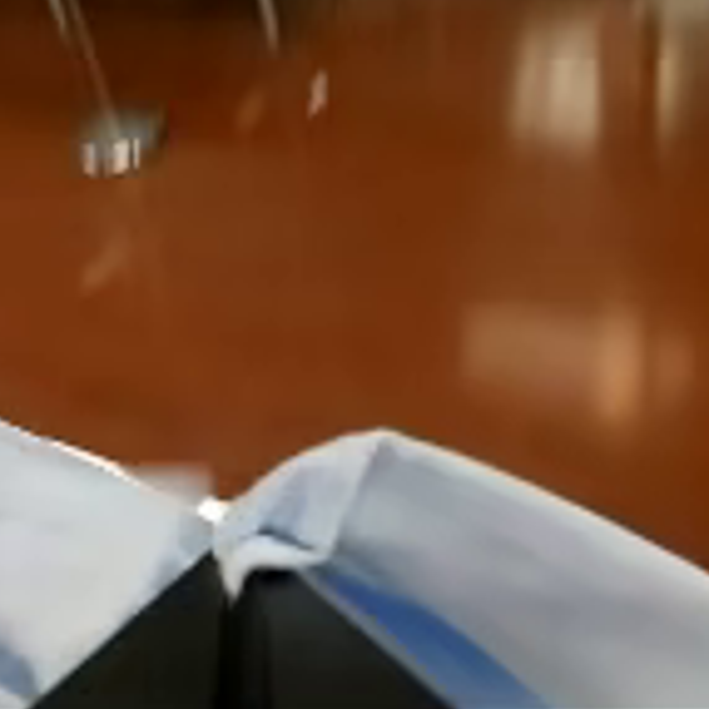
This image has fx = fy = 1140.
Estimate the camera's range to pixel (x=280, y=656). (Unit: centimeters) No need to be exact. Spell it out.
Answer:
Fifteen centimetres
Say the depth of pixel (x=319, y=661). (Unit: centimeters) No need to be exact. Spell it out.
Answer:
Fifteen centimetres
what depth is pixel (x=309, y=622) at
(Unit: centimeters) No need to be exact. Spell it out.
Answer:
Sixteen centimetres
